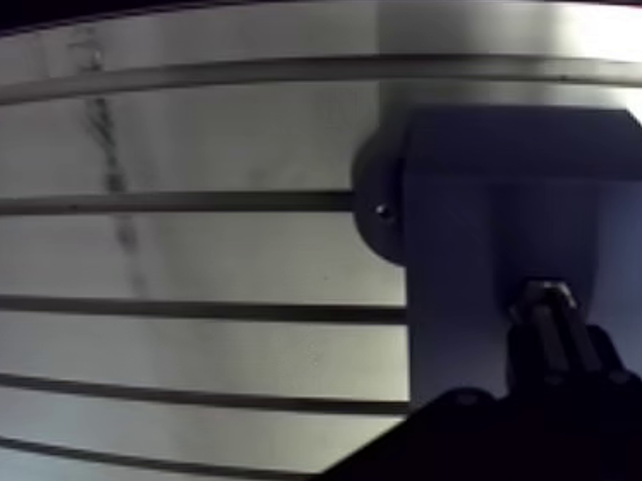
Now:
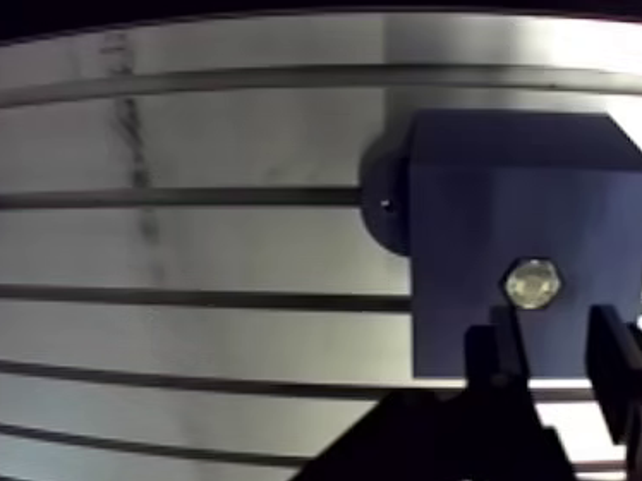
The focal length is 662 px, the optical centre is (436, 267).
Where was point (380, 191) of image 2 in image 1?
[374, 195]
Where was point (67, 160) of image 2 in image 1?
[40, 164]
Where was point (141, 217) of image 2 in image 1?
[119, 224]
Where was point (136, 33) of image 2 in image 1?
[106, 26]
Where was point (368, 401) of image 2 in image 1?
[368, 415]
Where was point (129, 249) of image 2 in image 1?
[108, 258]
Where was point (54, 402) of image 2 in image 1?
[40, 414]
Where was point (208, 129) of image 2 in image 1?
[186, 129]
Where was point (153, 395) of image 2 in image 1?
[141, 409]
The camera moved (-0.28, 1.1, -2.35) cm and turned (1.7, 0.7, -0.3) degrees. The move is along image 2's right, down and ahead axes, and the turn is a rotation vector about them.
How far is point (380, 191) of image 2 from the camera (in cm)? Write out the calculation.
In image 1: (374, 195)
Lens distortion: small
With the camera's turn undone = (374, 195) rotated by (-1.7, -0.7, 0.3) degrees = (366, 214)
Disparity in y = 214 - 191 = 23 px
Pixels from centre = 214 - 267 = -53 px
Depth = (focal length * move down - pixels from centre * move ahead) / disparity = (662 * 1.1 - (-53) * (-2.35)) / 23 = (728.2 - 124.55) / 23 = 603.65 / 23 = 26.2 cm
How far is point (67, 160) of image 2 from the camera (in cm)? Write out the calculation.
In image 1: (40, 164)
Lens distortion: too large to triangulate
Depth ~ 25.6 cm
